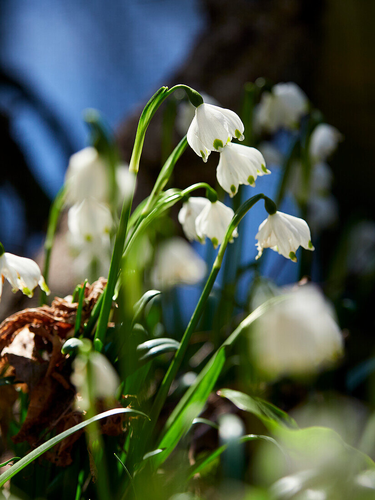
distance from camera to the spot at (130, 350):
9.3 inches.
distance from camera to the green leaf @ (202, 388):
10.0 inches.
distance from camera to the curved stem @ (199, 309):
9.3 inches.
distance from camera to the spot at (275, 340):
7.9 inches.
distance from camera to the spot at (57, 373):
9.7 inches.
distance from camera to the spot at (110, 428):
9.3 inches.
